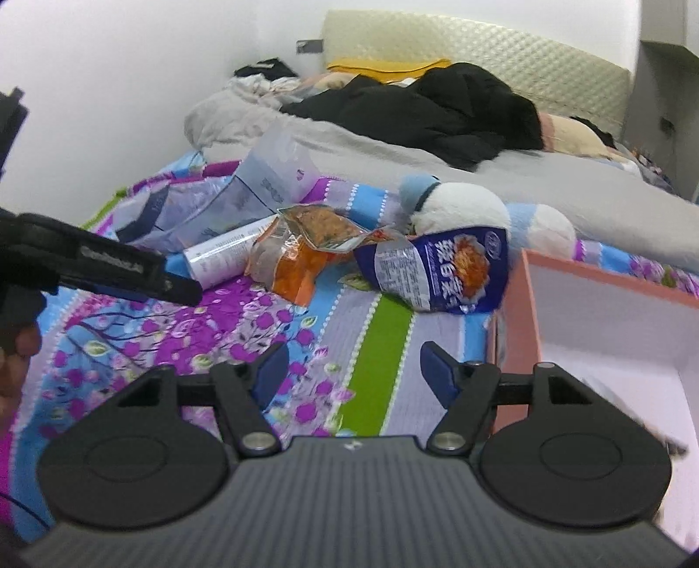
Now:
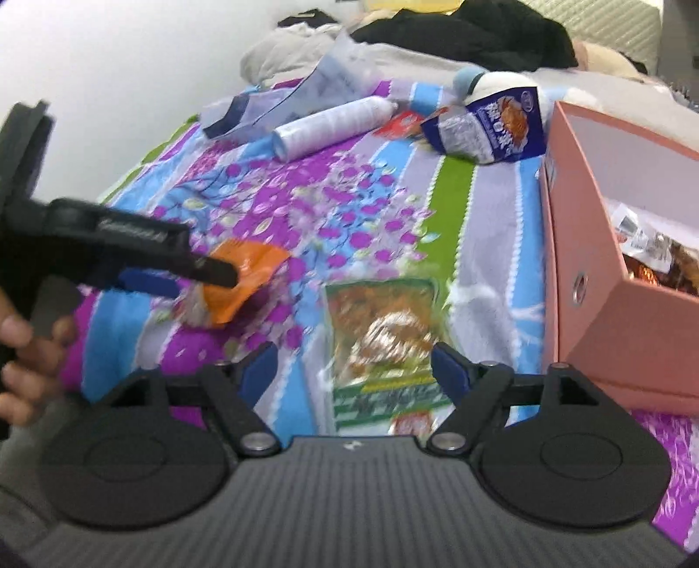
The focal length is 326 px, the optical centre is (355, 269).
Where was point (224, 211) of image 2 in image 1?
[127, 360]
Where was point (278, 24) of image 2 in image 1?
[235, 73]
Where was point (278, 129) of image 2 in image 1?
[189, 251]
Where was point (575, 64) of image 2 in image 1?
[541, 145]
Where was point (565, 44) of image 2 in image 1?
[532, 124]
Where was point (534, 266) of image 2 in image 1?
hidden
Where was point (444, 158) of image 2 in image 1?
[376, 304]
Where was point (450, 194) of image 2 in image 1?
[377, 364]
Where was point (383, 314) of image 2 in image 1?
hidden
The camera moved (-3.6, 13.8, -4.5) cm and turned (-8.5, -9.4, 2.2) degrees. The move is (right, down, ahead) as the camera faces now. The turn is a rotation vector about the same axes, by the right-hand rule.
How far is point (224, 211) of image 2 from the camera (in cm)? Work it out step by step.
Same point in image 1: (127, 360)
Lens distortion: too large to triangulate
Depth: about 38.6 cm
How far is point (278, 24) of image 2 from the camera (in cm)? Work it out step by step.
Same point in image 1: (235, 73)
Lens distortion: too large to triangulate
Depth: about 149.8 cm
